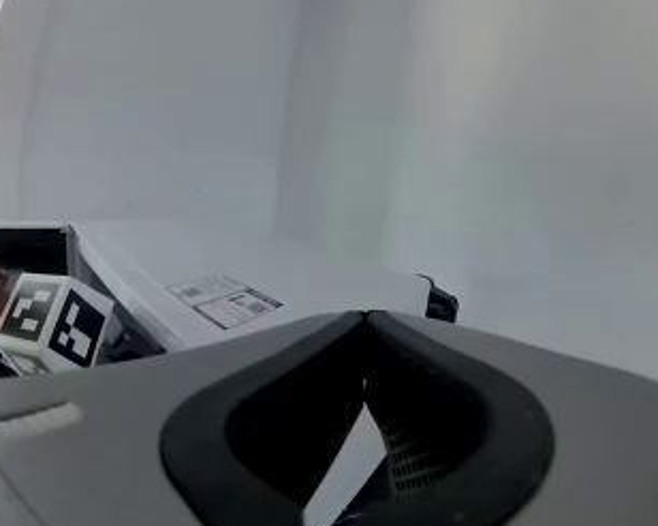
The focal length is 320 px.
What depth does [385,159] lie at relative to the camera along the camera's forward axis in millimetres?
1068

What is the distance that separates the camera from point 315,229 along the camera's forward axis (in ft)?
4.206

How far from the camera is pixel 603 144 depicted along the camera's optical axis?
2.293 feet

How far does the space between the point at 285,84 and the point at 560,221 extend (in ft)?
3.736

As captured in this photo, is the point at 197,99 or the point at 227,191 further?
the point at 227,191

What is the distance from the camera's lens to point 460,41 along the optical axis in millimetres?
831

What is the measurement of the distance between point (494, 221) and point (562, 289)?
0.989ft

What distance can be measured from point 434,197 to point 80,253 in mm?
939

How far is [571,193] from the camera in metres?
0.786

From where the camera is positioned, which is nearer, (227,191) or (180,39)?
(180,39)

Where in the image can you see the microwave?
[240,296]

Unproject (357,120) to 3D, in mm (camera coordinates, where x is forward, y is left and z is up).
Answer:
(1092, -100, 511)

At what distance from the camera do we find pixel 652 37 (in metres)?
0.517

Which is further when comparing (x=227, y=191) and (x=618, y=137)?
(x=227, y=191)

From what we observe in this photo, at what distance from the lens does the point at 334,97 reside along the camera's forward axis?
3.671ft

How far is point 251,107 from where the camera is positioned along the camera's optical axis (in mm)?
1088

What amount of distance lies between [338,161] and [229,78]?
0.498 meters

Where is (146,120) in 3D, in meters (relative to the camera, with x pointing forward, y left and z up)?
(0.798, 0.527, 0.367)
